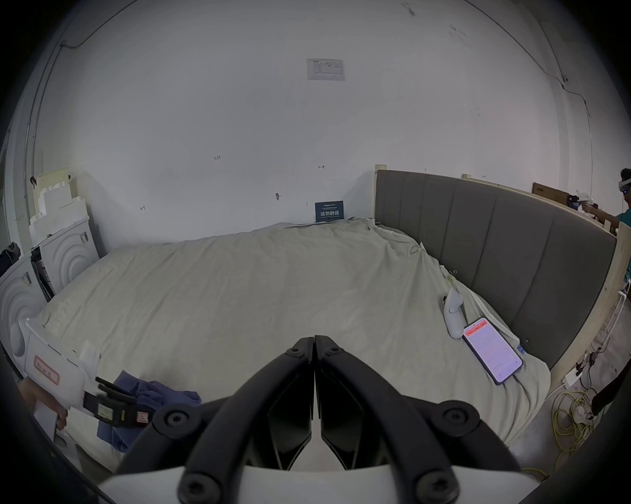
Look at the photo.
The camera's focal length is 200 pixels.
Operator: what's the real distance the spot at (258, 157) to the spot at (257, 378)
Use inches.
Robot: 46.1 in
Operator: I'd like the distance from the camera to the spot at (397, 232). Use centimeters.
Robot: 79.6 cm
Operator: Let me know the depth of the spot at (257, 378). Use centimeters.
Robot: 6.4 cm
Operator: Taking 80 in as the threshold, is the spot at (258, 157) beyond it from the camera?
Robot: no
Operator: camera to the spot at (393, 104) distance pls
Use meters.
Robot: 0.963 m
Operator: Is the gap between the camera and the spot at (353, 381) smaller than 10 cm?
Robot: yes
